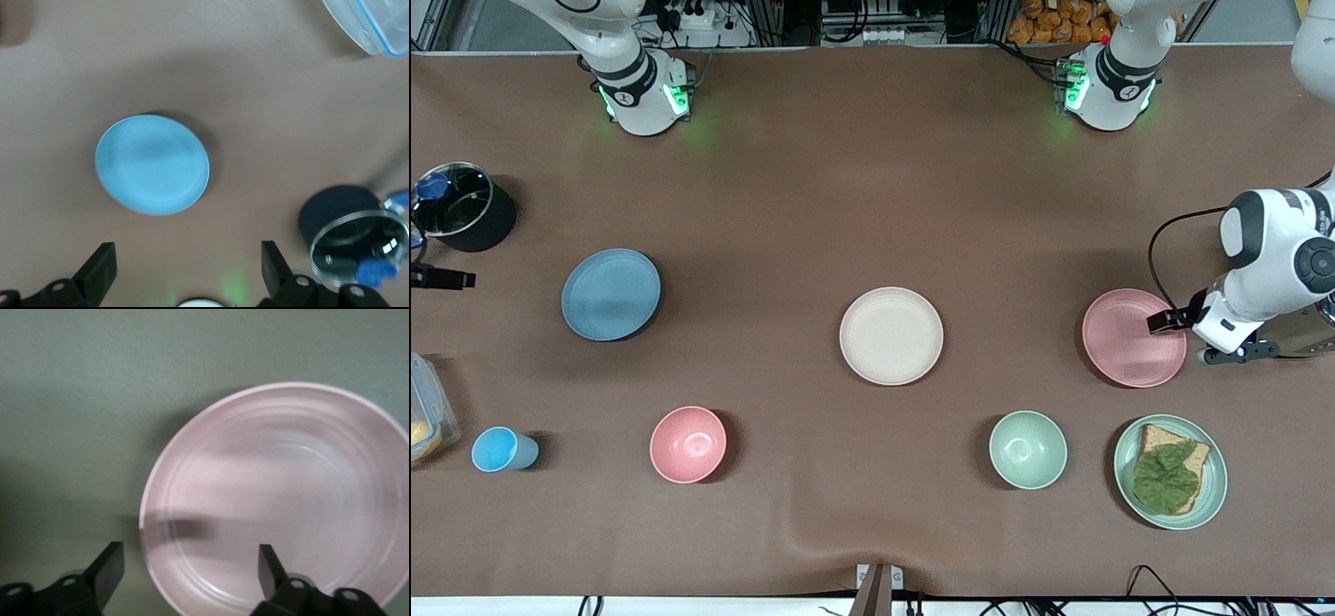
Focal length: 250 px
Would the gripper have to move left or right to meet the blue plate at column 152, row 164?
left
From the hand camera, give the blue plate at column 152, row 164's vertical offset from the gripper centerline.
0.9 centimeters up
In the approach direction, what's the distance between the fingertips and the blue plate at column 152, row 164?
approx. 29.1 centimeters
